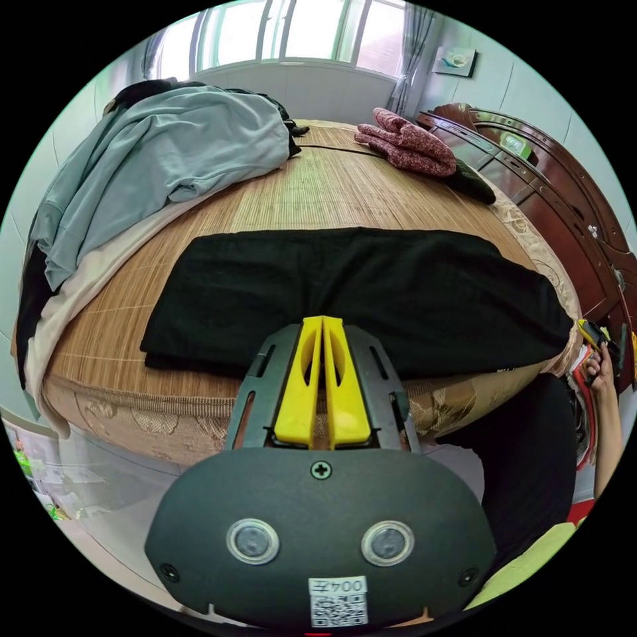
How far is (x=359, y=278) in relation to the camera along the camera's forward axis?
23.3 cm

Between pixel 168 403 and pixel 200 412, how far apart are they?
39mm

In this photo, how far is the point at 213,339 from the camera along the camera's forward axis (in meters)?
0.173

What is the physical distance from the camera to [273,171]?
0.405 metres

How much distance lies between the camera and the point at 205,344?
0.171 m

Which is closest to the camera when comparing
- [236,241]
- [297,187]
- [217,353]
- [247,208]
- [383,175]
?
[217,353]

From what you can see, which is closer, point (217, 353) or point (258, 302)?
point (217, 353)

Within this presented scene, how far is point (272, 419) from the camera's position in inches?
2.53

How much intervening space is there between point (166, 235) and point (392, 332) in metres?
0.418

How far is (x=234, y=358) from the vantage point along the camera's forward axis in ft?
0.551

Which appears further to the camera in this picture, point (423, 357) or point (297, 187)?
point (297, 187)

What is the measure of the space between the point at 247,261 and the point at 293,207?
0.565 ft

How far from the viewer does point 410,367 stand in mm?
182

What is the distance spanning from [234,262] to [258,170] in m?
0.340

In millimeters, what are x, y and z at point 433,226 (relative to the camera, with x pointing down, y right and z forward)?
(-224, 261, 351)

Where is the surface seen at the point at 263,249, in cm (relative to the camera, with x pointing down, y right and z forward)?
(-10.3, -7.8, 24.1)

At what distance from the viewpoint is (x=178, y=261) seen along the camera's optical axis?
0.734 feet

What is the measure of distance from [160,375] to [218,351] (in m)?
0.081

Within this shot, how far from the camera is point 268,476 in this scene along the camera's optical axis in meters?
0.043

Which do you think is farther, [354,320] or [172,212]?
[172,212]

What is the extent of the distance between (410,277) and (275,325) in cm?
19.7

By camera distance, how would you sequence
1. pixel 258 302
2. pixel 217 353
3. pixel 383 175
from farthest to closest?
pixel 383 175
pixel 258 302
pixel 217 353

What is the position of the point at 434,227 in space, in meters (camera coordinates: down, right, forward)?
(-0.220, 0.263, 0.349)
